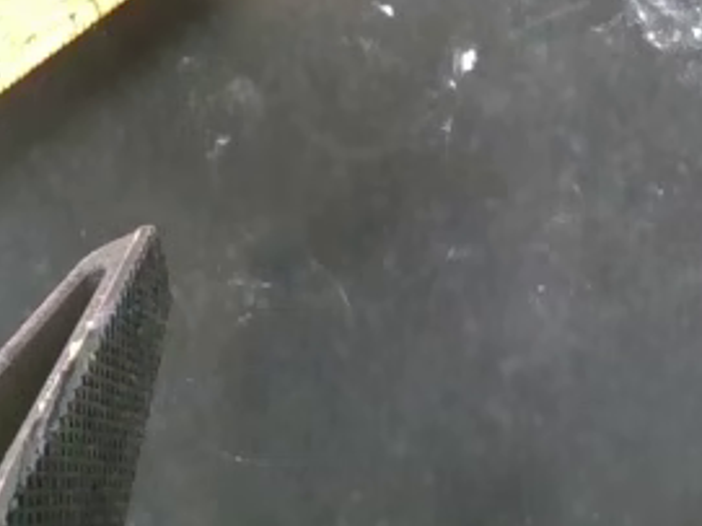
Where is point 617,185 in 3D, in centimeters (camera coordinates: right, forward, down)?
(9.9, 30.3, -2.9)

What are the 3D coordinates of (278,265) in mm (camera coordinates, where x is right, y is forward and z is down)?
(-24, 288, 1)

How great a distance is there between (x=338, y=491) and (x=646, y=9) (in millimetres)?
216

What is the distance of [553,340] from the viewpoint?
289 millimetres

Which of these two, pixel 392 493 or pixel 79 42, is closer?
pixel 392 493

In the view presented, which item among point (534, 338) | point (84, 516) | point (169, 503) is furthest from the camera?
point (534, 338)

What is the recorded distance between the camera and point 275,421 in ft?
0.906

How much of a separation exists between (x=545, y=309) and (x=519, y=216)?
35mm

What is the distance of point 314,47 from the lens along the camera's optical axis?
30.7cm

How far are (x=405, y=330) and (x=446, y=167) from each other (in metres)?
0.061

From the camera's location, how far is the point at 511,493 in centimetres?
27.6

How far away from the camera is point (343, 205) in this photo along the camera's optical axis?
29.4 cm

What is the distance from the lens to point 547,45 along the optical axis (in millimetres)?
314

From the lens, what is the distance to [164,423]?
0.274 meters

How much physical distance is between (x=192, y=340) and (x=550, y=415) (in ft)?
0.404

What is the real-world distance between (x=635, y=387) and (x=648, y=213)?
64mm

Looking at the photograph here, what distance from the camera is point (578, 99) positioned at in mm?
310

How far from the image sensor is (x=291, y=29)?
30.8 centimetres

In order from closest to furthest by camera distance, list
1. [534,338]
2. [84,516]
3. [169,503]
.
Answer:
[84,516] → [169,503] → [534,338]

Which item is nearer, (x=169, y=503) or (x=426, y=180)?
(x=169, y=503)

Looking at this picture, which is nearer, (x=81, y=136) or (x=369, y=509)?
(x=369, y=509)

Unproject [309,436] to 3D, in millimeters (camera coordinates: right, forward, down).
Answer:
(-13, 276, 57)

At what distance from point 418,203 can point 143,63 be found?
10.8cm
